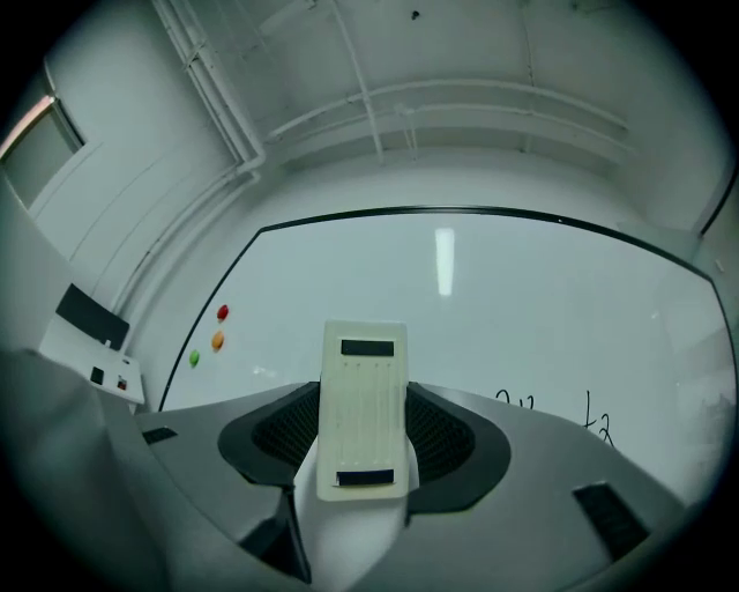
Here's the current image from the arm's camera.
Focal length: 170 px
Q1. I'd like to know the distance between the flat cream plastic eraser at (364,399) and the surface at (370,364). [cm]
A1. 2.2 cm

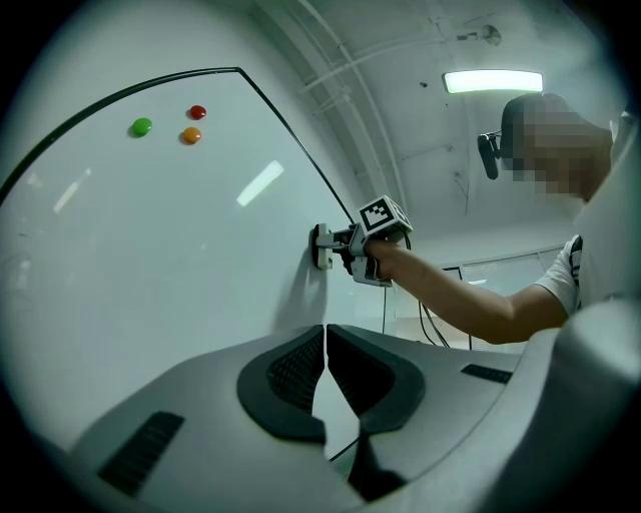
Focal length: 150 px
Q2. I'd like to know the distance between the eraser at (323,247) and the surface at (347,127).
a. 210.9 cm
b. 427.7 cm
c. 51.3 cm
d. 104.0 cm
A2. a

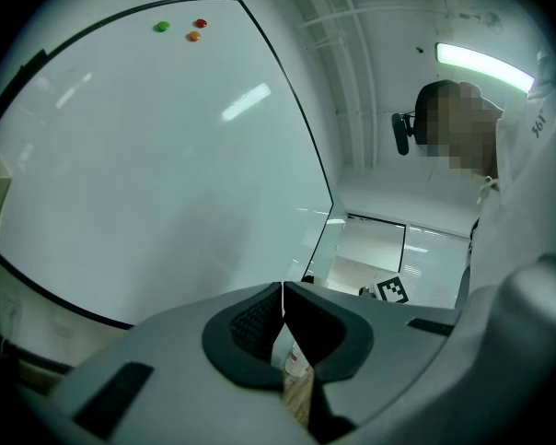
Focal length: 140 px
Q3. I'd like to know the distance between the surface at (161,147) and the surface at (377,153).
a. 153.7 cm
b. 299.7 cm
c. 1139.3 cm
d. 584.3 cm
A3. b

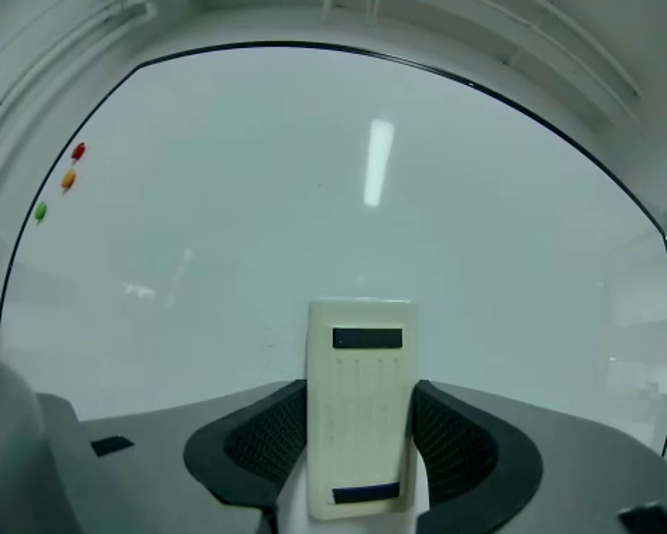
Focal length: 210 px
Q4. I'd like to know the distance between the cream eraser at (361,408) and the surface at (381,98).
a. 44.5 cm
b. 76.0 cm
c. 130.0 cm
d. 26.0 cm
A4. d

